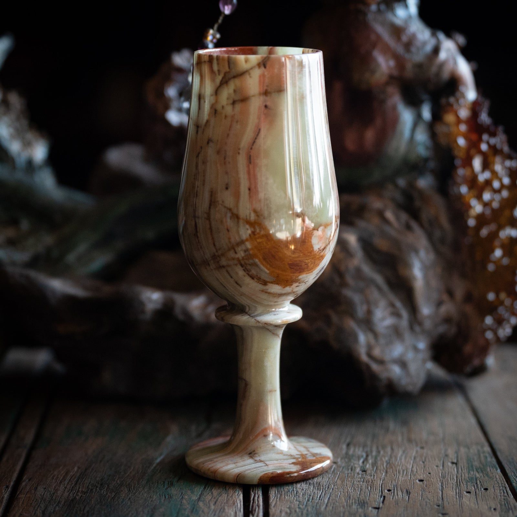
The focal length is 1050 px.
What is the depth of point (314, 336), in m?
0.462
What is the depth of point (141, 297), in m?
0.470
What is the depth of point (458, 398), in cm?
51.1
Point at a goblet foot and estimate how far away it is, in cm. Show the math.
Position in the image: (259, 461)
Edge pixels: (186, 461), (331, 460)
Apparent span = sqrt((331 - 186)^2 + (461 - 460)^2) = 145 px
Real span: about 5.7 cm
Depth = focal length * real span / apparent span = 1050 * 5.7 / 145 = 41.3 cm
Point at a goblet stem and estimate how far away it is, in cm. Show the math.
Position in the image: (259, 411)
Edge pixels: (259, 483), (260, 314)
Apparent span = sqrt((260 - 259)^2 + (483 - 314)^2) = 169 px
Real span: about 6.6 cm
Depth = focal length * real span / apparent span = 1050 * 6.6 / 169 = 41.0 cm
